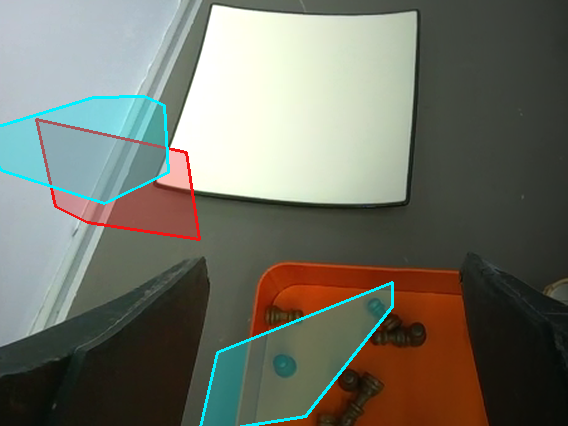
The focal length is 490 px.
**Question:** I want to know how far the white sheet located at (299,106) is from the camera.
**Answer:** 448 mm

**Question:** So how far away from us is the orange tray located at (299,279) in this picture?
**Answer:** 368 mm

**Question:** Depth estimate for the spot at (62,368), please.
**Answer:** 75 mm

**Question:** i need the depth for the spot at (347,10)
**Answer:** 508 mm

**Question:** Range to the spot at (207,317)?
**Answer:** 392 mm

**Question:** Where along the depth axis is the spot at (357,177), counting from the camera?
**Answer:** 401 mm

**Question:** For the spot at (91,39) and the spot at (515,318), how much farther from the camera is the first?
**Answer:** 359 mm

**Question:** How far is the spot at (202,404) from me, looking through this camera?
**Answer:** 364 mm

